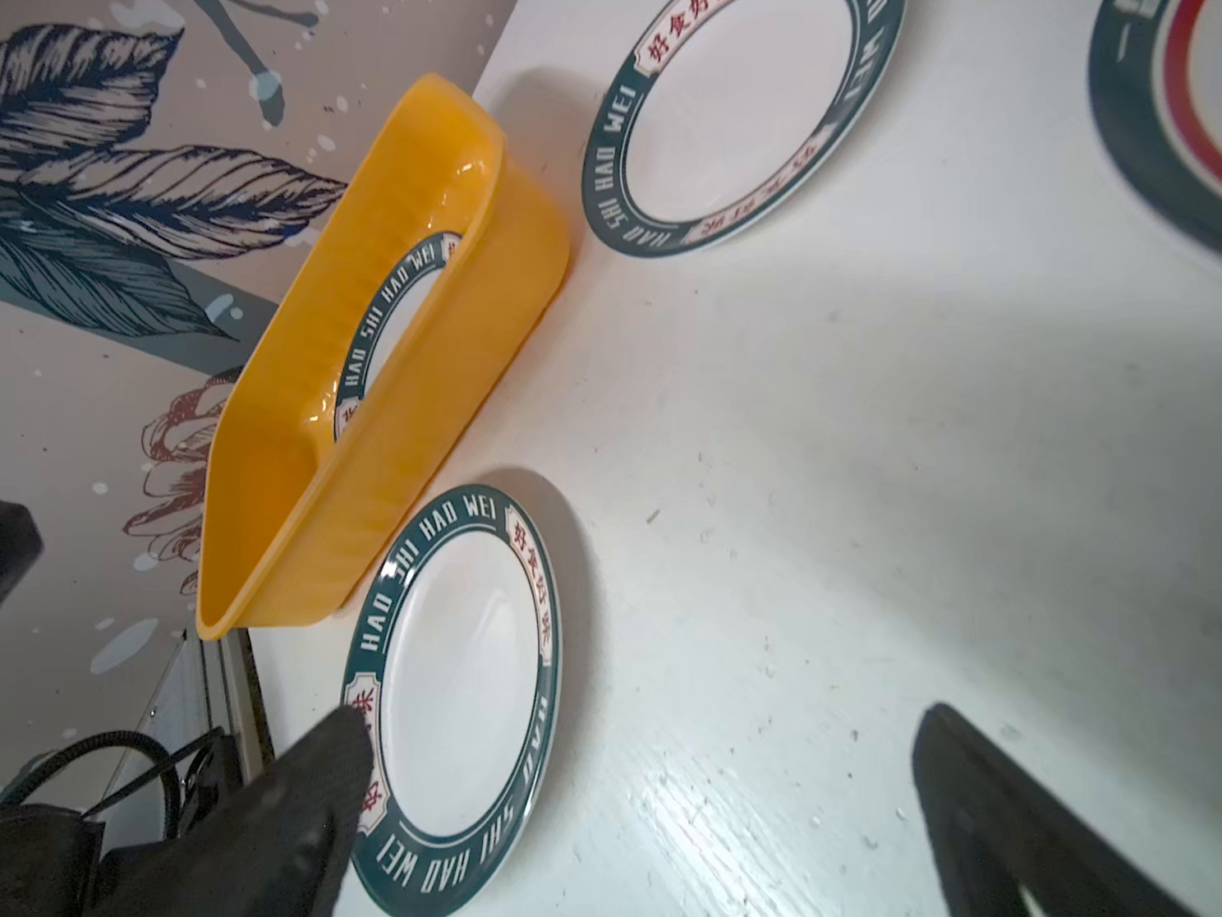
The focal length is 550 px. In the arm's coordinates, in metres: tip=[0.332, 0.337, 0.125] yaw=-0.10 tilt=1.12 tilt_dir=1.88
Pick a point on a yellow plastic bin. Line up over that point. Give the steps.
Yellow plastic bin: at (309, 497)
Spot straight below the gripper: (858, 733)
Error right in the image: about -0.250 m
Error up in the image: about 0.109 m
Image right, in the arm's axes = (cos(yaw), sin(yaw)) = (cos(-0.10), sin(-0.10)) = (0.995, -0.100)
Image up, in the arm's axes = (-sin(yaw), cos(yaw)) = (0.100, 0.995)
Move = error right * image right + error up * image up = -0.250 * (0.995, -0.100) + 0.109 * (0.100, 0.995) = (-0.238, 0.133) m
Target = tip + move = (0.332, 0.337) + (-0.238, 0.133) = (0.094, 0.470) m
Length of the move = sqrt((-0.238)^2 + 0.133^2) = 0.273 m
Lined up before the move (within 0.02 m)? 0.273 >= 0.02, so no
